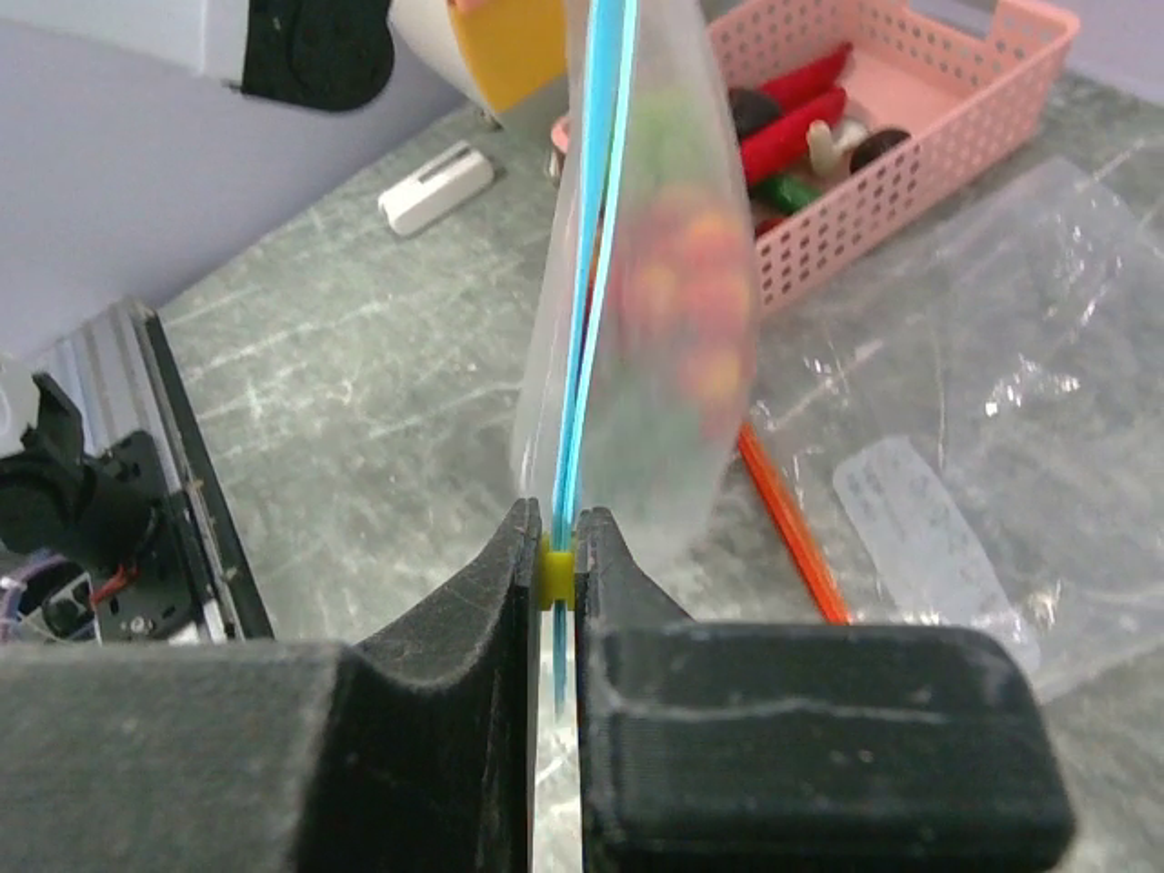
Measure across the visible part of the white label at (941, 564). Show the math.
Actual size ≈ 5.6 cm
Opposite edges: (889, 596), (978, 543)
Size in the image = sqrt((978 - 889)^2 + (596 - 543)^2) = 104 px
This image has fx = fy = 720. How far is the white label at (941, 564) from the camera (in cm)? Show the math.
Distance = focal length * actual size / size in the image = 720 * 5.6 / 104 = 38.8 cm
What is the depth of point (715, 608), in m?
0.40
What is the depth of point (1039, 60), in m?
0.43
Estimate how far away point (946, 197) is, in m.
0.50
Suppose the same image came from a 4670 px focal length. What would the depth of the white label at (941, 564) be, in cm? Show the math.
Distance = focal length * actual size / size in the image = 4670 * 5.6 / 104 = 251.5 cm
